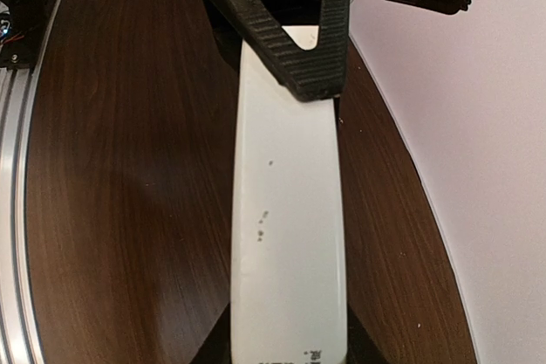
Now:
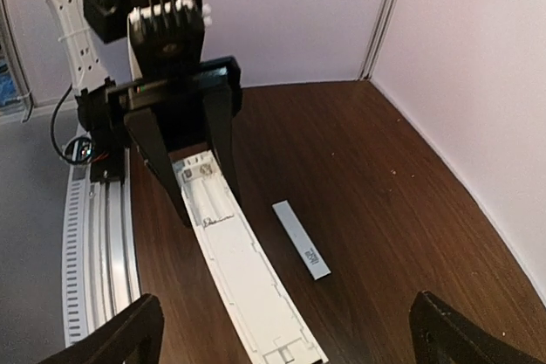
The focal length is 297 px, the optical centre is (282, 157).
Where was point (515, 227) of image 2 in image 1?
[452, 216]
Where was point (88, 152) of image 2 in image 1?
[5, 31]
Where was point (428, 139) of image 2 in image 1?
[385, 97]
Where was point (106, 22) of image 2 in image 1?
moved
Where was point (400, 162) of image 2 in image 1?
[350, 112]
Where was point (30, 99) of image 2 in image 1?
out of view
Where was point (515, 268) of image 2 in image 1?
[444, 258]
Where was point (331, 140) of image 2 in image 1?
hidden
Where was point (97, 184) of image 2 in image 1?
[3, 70]
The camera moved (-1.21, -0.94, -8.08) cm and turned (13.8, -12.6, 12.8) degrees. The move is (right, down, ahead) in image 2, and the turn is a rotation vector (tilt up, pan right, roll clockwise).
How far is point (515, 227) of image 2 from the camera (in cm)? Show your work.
Same point in image 1: (452, 216)
Lens distortion: too large to triangulate
Depth by eye ≈ 51.5 cm
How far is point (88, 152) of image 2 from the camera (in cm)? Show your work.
Same point in image 1: (5, 31)
Lens distortion: too large to triangulate
Depth by eye ≈ 50.4 cm
